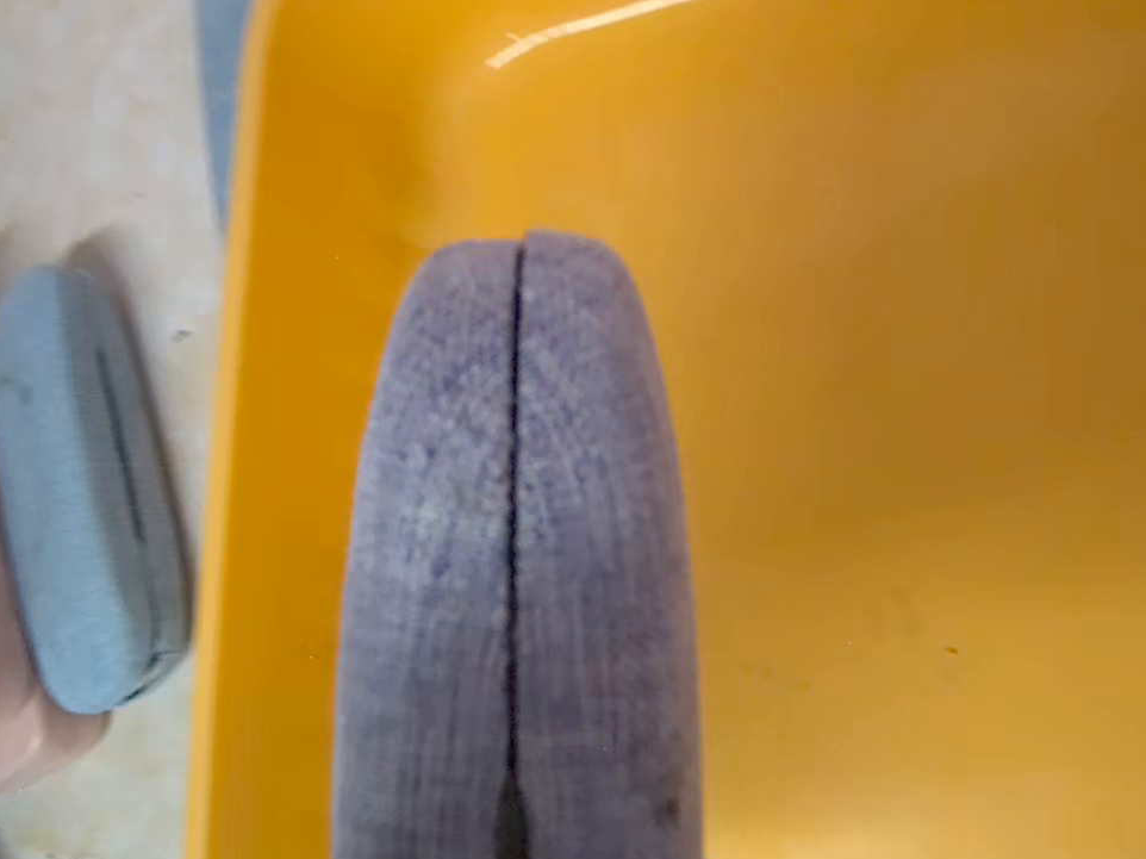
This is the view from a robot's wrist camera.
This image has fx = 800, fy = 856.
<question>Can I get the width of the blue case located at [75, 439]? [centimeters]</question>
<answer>6.1 cm wide.</answer>
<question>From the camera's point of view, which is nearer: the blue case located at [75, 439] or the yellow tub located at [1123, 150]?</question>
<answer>The yellow tub, by the look of it.</answer>
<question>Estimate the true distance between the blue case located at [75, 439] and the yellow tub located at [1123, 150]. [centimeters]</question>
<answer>They're about 31.3 cm apart.</answer>
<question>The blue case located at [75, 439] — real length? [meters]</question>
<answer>About 0.155 m, I think.</answer>
